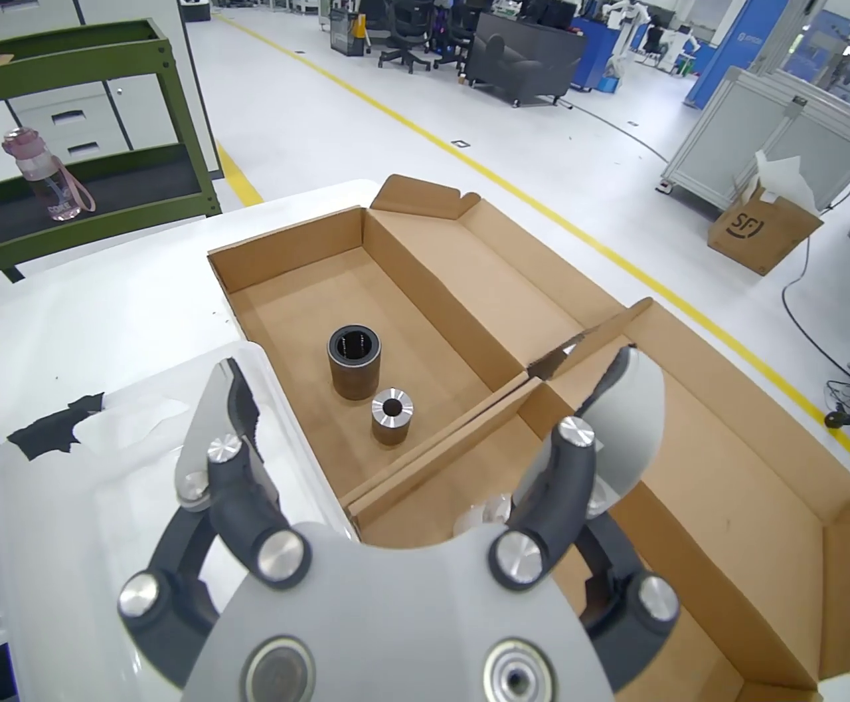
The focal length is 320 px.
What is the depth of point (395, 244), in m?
0.41
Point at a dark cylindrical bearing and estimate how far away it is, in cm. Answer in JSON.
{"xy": [356, 363], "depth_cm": 28.8}
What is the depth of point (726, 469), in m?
0.29
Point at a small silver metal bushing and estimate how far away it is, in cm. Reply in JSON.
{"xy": [391, 415], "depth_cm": 30.3}
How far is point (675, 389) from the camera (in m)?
0.36
